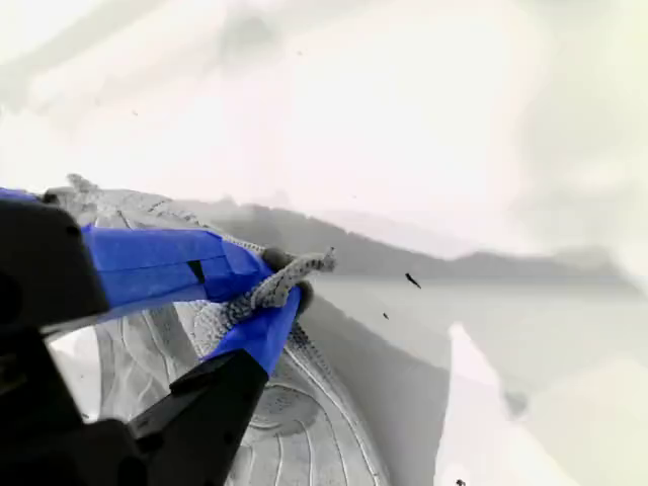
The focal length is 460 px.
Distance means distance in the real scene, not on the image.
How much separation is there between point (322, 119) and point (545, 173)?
8.8 cm

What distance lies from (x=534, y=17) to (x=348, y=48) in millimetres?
67

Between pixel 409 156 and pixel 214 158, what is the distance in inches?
4.06

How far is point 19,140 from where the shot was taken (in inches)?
13.31

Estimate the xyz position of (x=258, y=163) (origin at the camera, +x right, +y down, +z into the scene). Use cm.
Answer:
(-3.1, -3.6, 20.8)

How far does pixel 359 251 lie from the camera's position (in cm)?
18.3

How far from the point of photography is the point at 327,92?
0.185m

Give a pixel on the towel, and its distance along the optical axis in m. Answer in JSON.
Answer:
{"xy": [305, 434], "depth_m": 0.178}

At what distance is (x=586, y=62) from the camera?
0.443 feet

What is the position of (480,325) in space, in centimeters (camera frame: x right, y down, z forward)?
(5.3, 2.9, 15.9)

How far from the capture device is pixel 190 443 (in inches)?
3.16

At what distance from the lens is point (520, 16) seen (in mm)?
144

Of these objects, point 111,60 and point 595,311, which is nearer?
point 595,311

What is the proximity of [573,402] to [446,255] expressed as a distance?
6.1cm

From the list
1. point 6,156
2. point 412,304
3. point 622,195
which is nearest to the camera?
point 622,195

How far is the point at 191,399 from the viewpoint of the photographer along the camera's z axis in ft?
0.284

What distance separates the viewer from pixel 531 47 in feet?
0.469

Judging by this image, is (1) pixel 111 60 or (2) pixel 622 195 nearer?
(2) pixel 622 195
